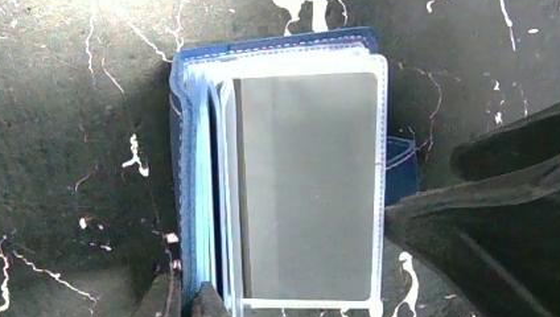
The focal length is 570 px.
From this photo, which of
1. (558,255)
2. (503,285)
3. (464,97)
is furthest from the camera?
(464,97)

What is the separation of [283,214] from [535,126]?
90mm

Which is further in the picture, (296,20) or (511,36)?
(511,36)

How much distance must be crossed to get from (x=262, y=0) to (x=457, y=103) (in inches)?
3.69

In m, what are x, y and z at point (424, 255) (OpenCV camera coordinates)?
(0.049, 0.034, 0.203)

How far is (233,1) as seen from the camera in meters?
0.208

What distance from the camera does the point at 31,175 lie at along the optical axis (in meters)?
0.192

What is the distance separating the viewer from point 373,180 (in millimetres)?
204

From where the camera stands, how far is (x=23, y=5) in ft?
0.598

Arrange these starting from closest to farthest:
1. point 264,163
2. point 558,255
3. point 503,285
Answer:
1. point 558,255
2. point 503,285
3. point 264,163

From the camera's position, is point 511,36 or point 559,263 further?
point 511,36

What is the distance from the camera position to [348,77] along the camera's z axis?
7.74 inches

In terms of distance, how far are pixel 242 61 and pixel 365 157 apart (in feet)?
0.176

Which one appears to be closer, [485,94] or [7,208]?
[7,208]

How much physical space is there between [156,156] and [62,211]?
40mm

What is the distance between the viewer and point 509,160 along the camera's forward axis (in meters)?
0.221

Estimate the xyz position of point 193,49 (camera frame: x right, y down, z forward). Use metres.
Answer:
(-0.030, -0.037, 0.201)

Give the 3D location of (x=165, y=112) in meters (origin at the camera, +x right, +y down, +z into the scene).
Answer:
(-0.042, -0.016, 0.207)

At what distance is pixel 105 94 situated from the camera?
0.197 metres

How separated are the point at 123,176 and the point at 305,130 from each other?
0.220ft

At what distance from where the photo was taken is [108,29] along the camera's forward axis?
0.194m

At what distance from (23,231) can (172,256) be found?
0.057 m

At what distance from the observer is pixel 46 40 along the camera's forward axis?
18.7cm
